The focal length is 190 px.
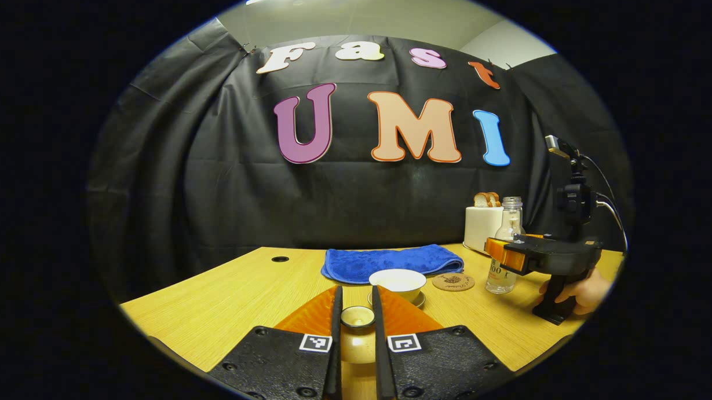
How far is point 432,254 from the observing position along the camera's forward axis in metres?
0.438

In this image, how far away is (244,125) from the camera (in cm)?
63.0

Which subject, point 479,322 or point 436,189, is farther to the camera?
point 436,189

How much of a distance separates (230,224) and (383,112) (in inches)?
28.98

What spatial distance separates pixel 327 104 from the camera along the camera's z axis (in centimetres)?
50.8

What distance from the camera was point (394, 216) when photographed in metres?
0.628

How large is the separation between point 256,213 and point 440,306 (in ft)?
2.224

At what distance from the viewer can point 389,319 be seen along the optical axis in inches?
3.36

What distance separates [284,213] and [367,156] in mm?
377

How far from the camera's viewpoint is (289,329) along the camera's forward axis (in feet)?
0.231

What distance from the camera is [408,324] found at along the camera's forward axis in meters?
0.077

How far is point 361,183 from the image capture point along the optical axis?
626 mm

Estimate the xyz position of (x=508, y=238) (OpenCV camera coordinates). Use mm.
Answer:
(246, 68, 217)

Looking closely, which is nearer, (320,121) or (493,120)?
(320,121)

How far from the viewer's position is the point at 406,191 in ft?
2.036

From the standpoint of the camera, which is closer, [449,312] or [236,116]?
[449,312]

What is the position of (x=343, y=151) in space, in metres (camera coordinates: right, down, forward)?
(-0.042, -0.191, 0.620)

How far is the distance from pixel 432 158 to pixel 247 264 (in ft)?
2.317

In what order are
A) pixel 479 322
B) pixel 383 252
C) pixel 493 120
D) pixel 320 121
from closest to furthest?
pixel 479 322
pixel 383 252
pixel 320 121
pixel 493 120

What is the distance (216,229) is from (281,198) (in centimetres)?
30.1

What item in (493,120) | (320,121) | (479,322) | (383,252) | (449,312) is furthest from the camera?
(493,120)

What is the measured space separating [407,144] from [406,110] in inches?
5.96

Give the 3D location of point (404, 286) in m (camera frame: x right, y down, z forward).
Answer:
(0.072, 0.144, 0.239)
